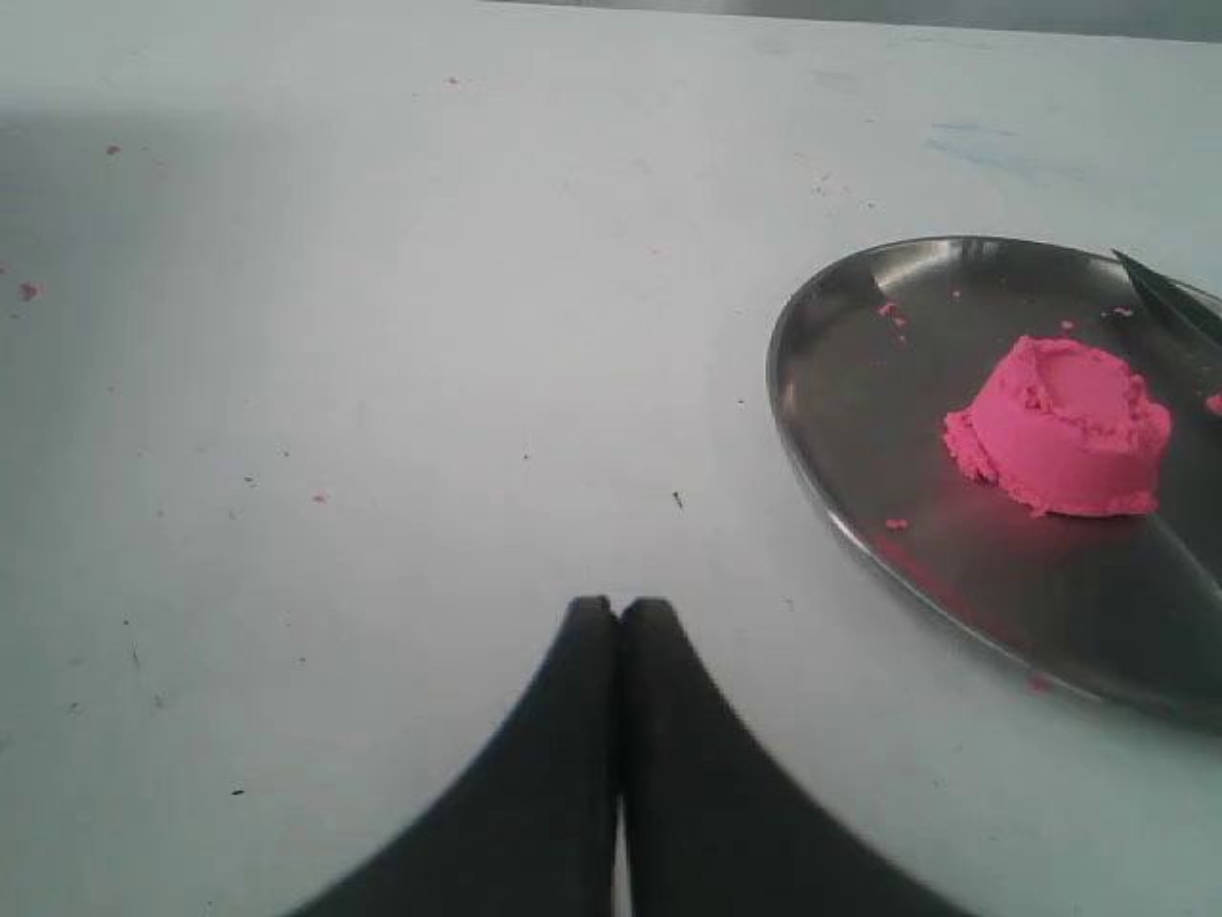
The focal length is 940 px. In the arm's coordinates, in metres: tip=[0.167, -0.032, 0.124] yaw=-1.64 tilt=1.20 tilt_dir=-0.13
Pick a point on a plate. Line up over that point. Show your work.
Plate: pixel (841, 480)
Going straight down, the gripper lands: below the image
Gap right in the image: about 0.095 m
Gap up in the image: about 0.159 m
Image right, in the arm's axes = (cos(yaw), sin(yaw)) = (cos(-1.64), sin(-1.64)) = (-0.069, -0.998)
Image up, in the arm's axes = (-sin(yaw), cos(yaw)) = (0.998, -0.069)
Move = gap right * image right + gap up * image up = 0.095 * (-0.069, -0.998) + 0.159 * (0.998, -0.069) = (0.152, -0.106) m
New position = tip + move = (0.167, -0.032) + (0.152, -0.106) = (0.319, -0.138) m
Length of the move = sqrt(0.152^2 + (-0.106)^2) = 0.185 m
Lined up before the move (within 0.02 m)? 0.185 >= 0.02, so no
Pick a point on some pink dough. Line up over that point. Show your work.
Pink dough: pixel (1064, 426)
Going straight down, the gripper lands: below the image
Gap right in the image: about 0.162 m
Gap up in the image: about 0.163 m
Image right, in the arm's axes = (cos(yaw), sin(yaw)) = (cos(-1.64), sin(-1.64)) = (-0.069, -0.998)
Image up, in the arm's axes = (-sin(yaw), cos(yaw)) = (0.998, -0.069)
Move = gap right * image right + gap up * image up = 0.162 * (-0.069, -0.998) + 0.163 * (0.998, -0.069) = (0.151, -0.173) m
New position = tip + move = (0.167, -0.032) + (0.151, -0.173) = (0.318, -0.205) m
Length of the move = sqrt(0.151^2 + (-0.173)^2) = 0.230 m
Lined up before the move (within 0.02 m)? 0.230 >= 0.02, so no
